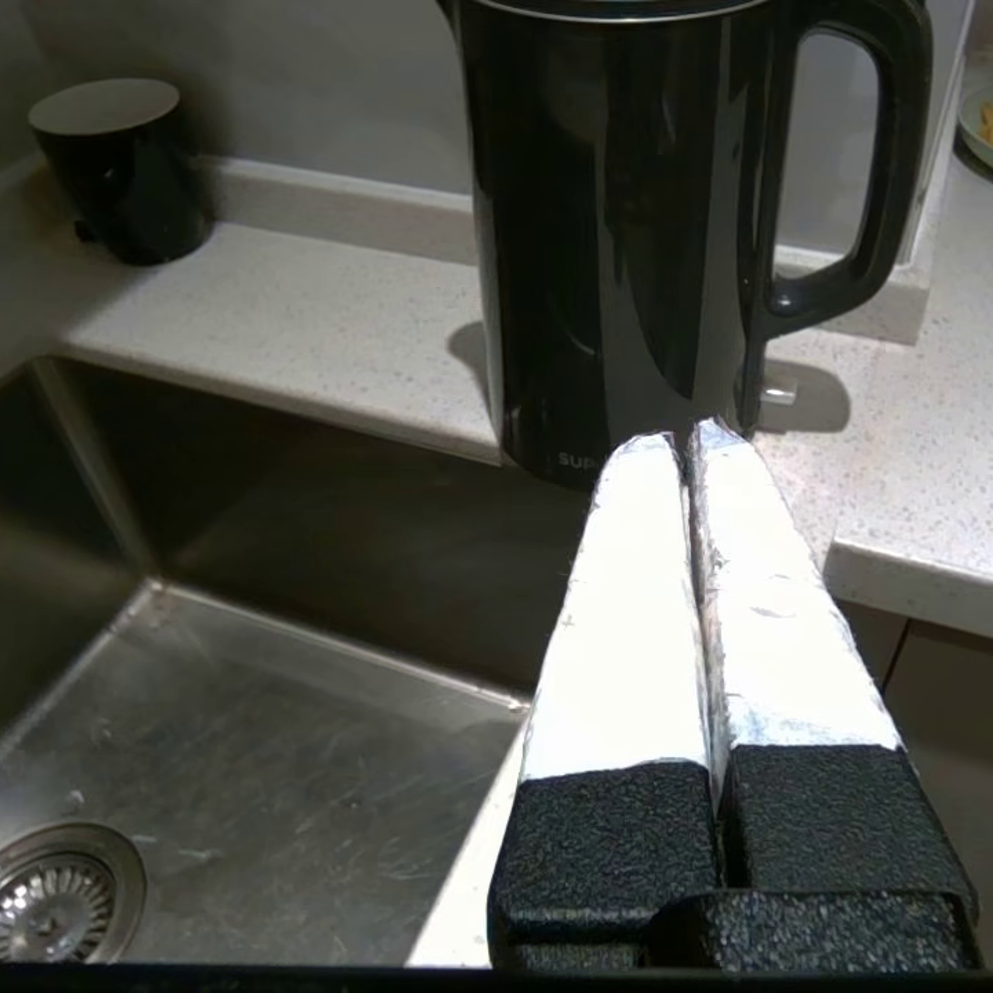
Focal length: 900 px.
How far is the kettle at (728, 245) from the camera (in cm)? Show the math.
Actual span ~ 18.4 cm
Edge pixels: (477, 245), (901, 245)
Span in the image = 901 - 477 = 424 px
Depth = focal length * actual span / span in the image = 900 * 18.4 / 424 = 39.1 cm
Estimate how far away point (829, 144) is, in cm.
48.6
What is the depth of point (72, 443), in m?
0.592
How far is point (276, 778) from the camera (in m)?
0.580
